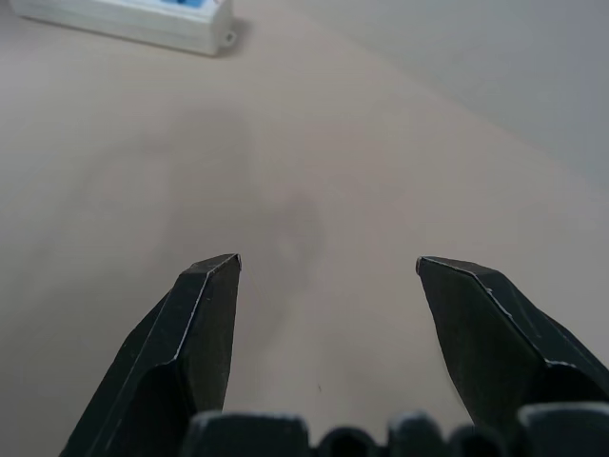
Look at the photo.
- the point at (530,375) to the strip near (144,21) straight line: 34.6 centimetres.
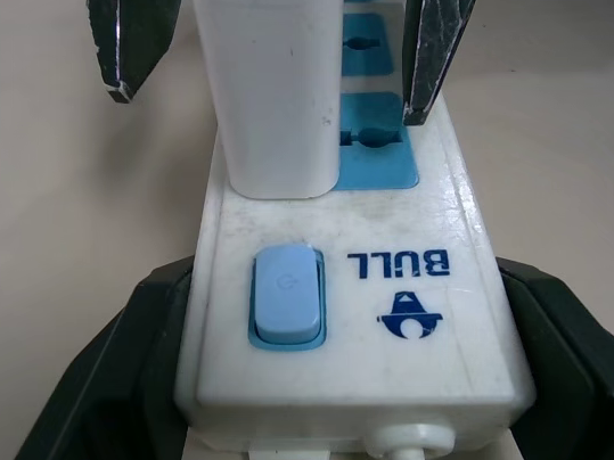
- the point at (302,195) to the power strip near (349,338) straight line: 3.0 centimetres.
